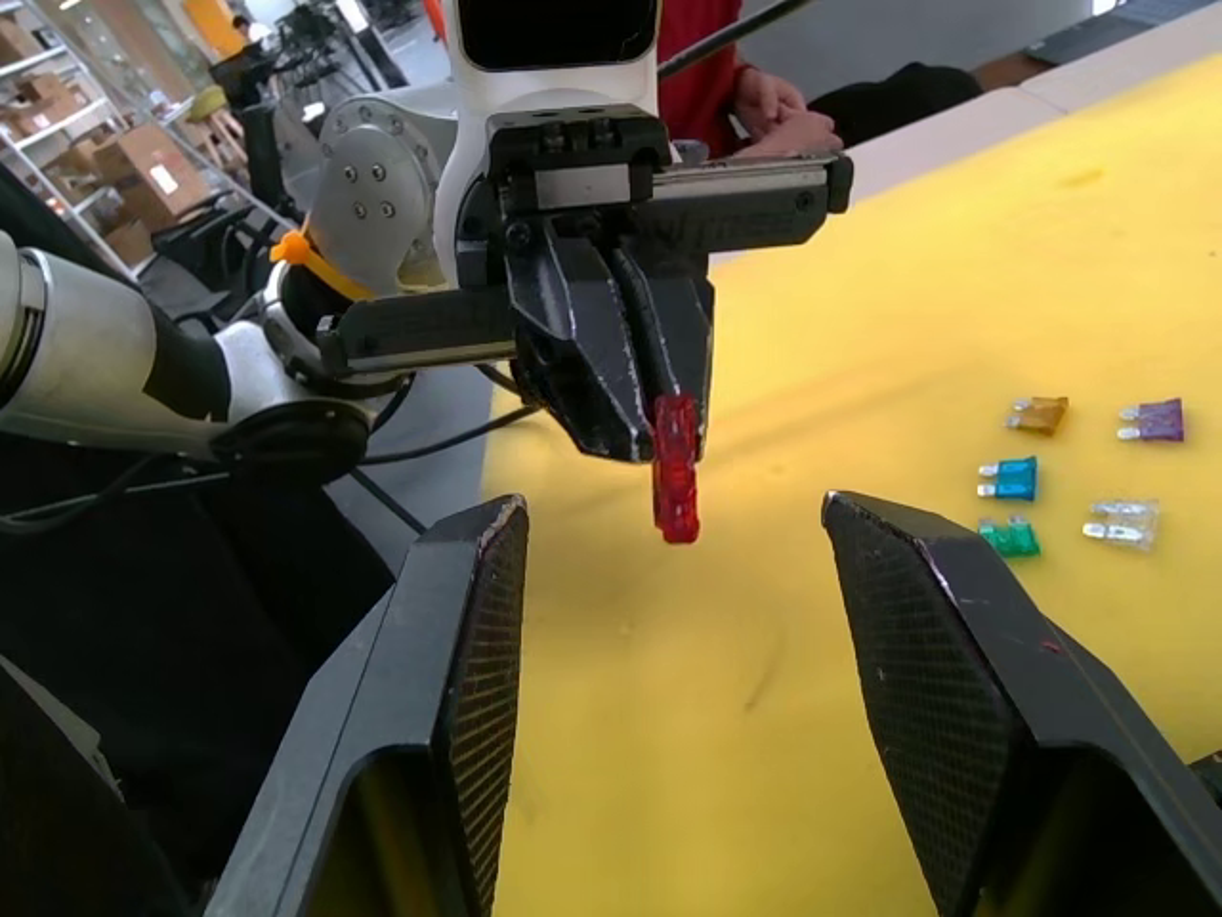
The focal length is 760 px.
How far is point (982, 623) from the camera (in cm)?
6.6
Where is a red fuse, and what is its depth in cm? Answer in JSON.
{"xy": [673, 491], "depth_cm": 9.5}
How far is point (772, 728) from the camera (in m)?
0.23
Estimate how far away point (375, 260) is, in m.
0.26
